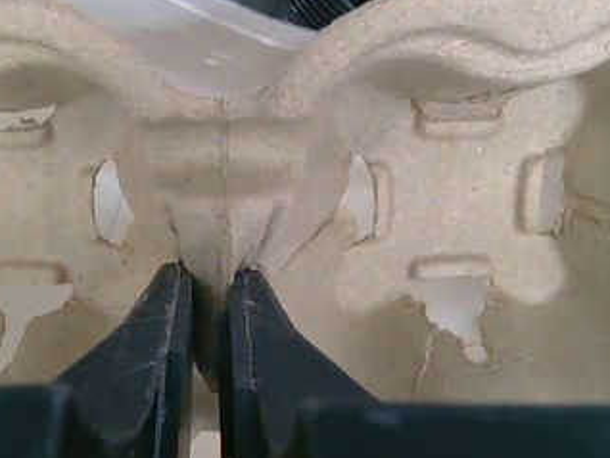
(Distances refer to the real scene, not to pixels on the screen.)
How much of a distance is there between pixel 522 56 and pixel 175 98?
60 millimetres

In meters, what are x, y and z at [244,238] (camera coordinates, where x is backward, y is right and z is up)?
(-0.134, -0.011, -0.002)

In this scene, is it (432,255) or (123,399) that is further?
(432,255)

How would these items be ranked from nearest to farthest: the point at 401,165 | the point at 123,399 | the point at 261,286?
the point at 123,399 → the point at 261,286 → the point at 401,165

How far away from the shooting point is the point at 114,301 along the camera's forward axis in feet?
0.585

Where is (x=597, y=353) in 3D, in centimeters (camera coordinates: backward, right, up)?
(-17.2, 6.4, -2.7)

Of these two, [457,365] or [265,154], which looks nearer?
[265,154]

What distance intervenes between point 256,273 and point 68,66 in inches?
1.94

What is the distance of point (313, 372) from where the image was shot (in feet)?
0.297

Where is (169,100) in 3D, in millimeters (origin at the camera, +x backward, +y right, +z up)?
(-125, -23, 22)

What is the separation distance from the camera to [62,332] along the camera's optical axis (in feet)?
0.576

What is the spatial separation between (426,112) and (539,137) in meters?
0.027

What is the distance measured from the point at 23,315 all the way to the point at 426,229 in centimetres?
9.9

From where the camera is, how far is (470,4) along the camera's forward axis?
0.124m

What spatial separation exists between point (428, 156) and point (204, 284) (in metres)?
0.061

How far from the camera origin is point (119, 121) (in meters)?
0.147

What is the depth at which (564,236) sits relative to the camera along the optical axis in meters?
0.178

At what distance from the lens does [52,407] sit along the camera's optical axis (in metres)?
0.037

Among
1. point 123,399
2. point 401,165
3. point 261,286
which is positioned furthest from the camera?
point 401,165

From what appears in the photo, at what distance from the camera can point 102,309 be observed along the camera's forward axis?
7.05 inches

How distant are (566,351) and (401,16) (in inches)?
3.59

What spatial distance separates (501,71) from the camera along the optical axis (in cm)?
13.2

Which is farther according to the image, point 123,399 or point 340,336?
point 340,336
